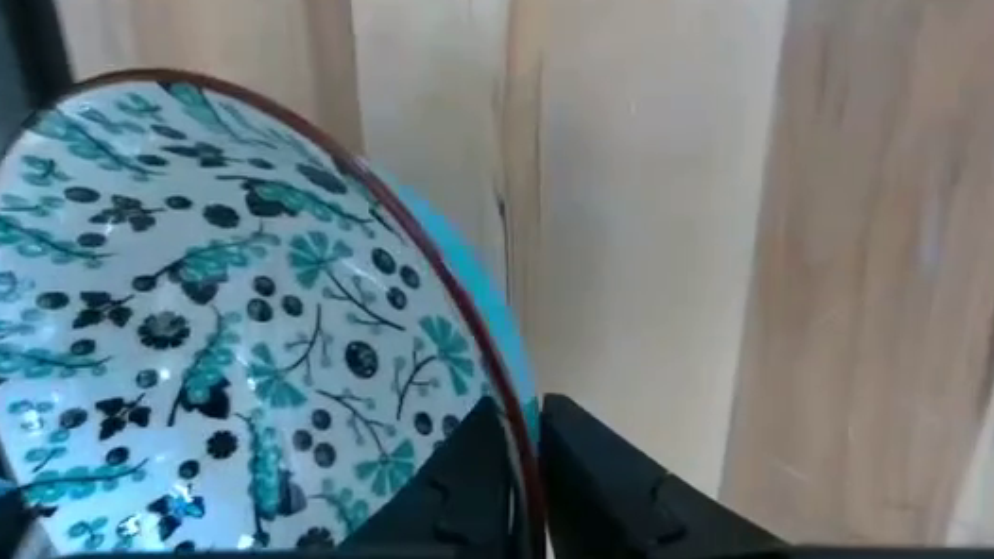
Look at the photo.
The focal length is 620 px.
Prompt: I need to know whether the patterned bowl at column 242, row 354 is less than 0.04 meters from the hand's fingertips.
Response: no

